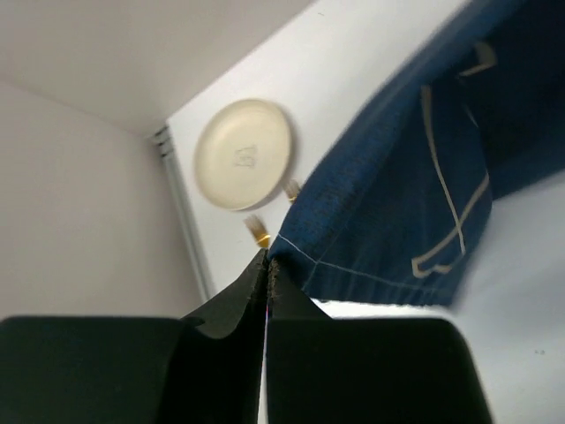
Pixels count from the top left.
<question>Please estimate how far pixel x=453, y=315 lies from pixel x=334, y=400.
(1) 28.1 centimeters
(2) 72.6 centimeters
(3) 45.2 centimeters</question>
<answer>(3) 45.2 centimeters</answer>
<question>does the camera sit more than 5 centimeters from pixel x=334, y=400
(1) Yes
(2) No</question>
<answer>(2) No</answer>
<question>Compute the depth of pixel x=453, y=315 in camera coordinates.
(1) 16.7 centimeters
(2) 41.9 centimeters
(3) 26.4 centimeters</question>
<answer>(2) 41.9 centimeters</answer>
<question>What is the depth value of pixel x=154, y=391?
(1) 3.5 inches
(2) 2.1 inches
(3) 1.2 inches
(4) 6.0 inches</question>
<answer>(3) 1.2 inches</answer>
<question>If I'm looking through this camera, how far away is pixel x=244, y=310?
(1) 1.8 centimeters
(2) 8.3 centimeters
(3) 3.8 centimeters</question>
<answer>(2) 8.3 centimeters</answer>
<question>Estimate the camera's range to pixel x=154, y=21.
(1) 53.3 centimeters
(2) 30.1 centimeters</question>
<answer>(1) 53.3 centimeters</answer>
